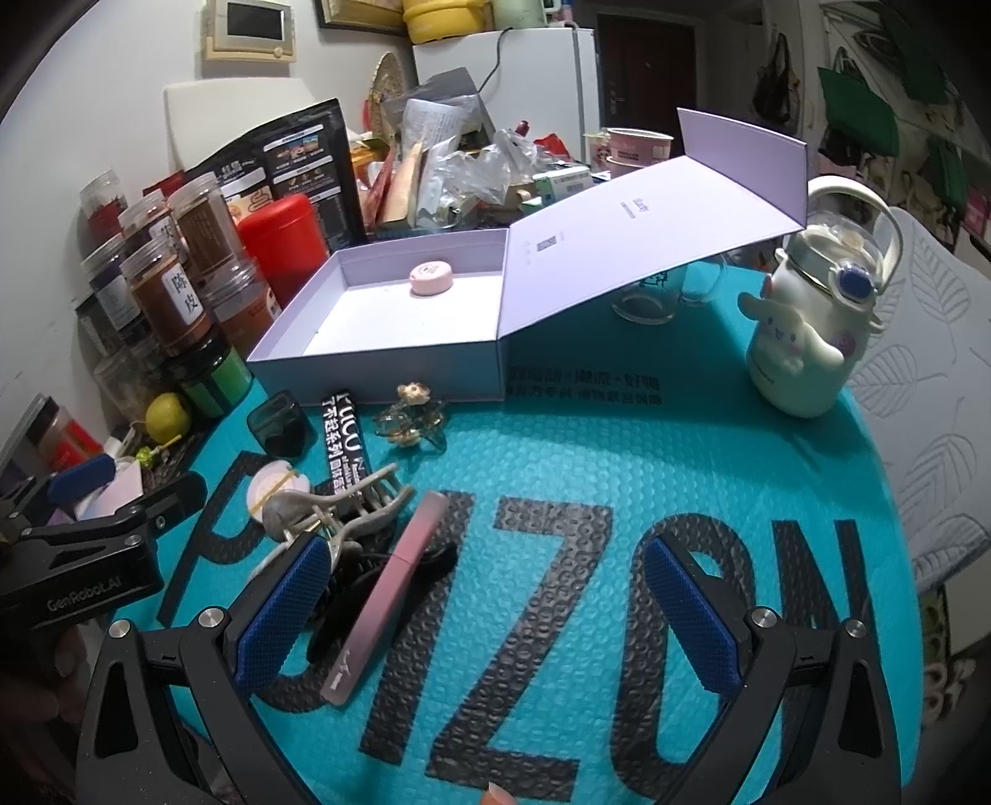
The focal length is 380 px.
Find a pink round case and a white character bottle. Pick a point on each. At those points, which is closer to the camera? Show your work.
Pink round case: pixel (431, 277), depth ≈ 40.2 cm
White character bottle: pixel (806, 335), depth ≈ 18.5 cm
Comparison: 18.5 < 40.2
Answer: white character bottle
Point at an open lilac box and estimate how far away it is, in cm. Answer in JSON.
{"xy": [372, 378], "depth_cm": 28.7}
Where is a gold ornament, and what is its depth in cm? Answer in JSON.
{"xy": [412, 418], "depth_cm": 25.6}
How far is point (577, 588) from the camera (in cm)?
19.2
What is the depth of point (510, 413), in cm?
28.5
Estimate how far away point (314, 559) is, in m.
0.10
